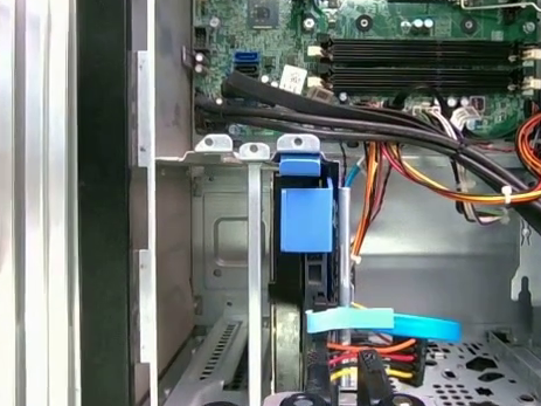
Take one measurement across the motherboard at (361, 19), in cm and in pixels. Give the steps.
Real span: about 24.4 cm
Edge pixels: (194, 19), (536, 19)
Span in the image = 536 - 194 = 342 px
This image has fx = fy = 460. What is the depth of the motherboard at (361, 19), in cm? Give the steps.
Depth = focal length * real span / span in the image = 460 * 24.4 / 342 = 32.8 cm
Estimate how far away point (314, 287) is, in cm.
19.5
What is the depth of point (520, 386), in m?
0.269
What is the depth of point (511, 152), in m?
0.332
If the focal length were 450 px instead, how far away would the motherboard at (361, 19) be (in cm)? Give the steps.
Depth = focal length * real span / span in the image = 450 * 24.4 / 342 = 32.1 cm
